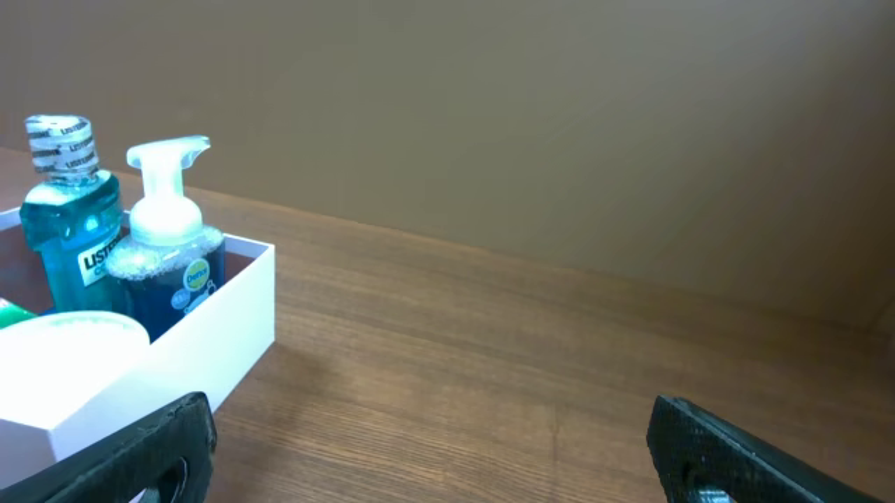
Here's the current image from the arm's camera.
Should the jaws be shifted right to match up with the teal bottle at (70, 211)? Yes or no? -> No.
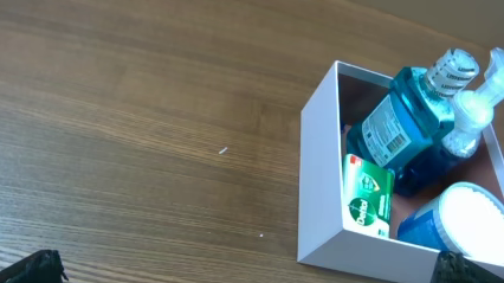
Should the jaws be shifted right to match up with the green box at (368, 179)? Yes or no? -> Yes.
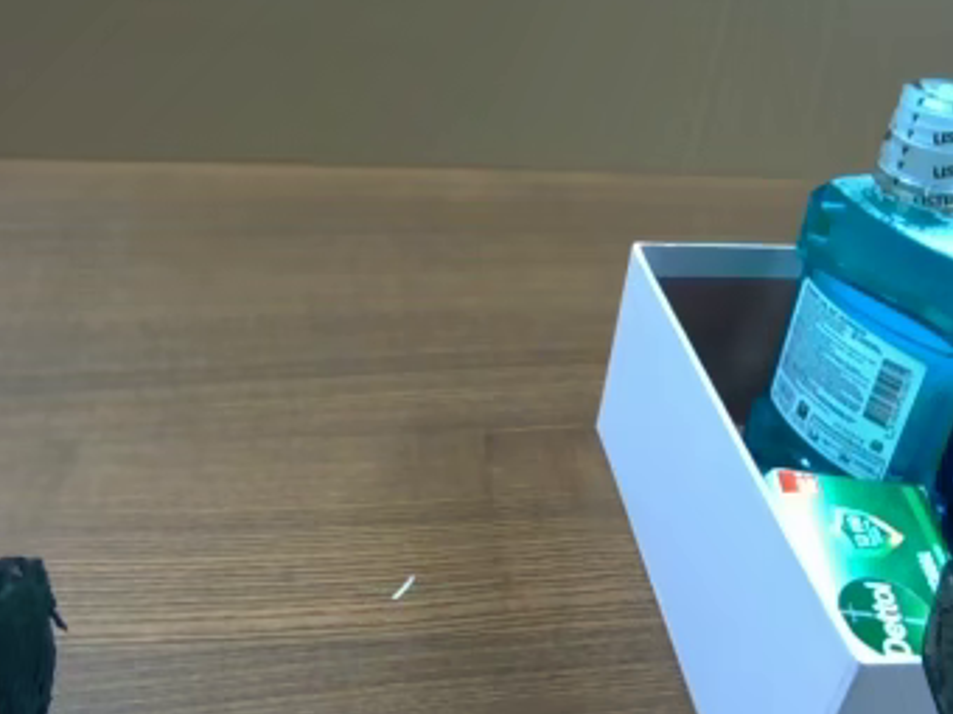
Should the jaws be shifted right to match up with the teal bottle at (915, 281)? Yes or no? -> Yes.
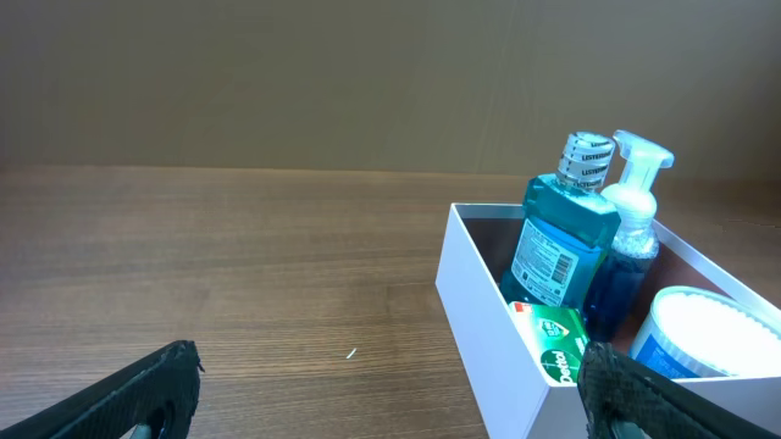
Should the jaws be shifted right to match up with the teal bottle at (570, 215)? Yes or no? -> Yes.
